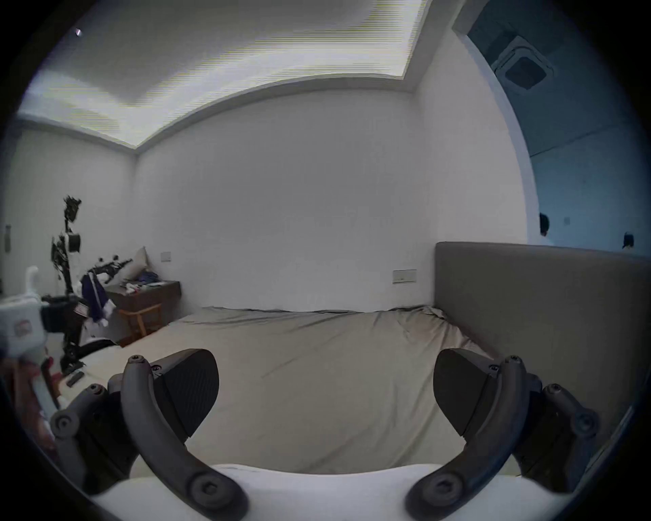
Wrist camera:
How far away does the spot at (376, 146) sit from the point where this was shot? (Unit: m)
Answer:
1.270 meters
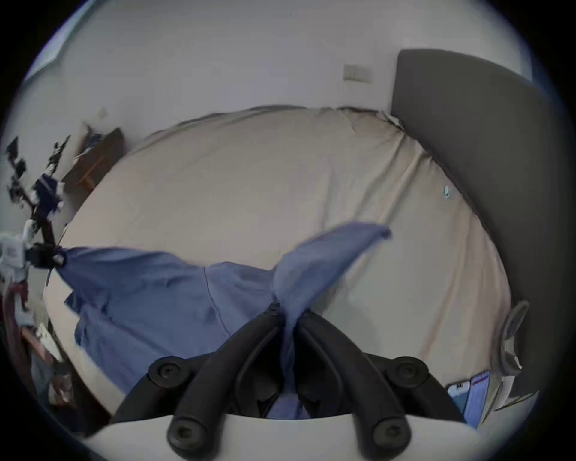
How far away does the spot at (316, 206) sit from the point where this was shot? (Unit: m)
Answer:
0.352 meters
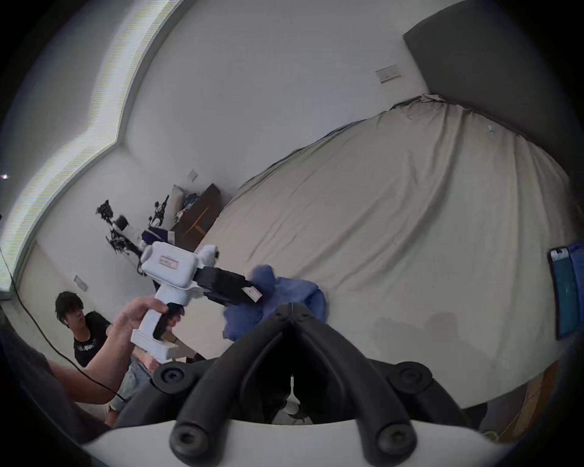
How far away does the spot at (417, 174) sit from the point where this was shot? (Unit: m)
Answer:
0.383 meters
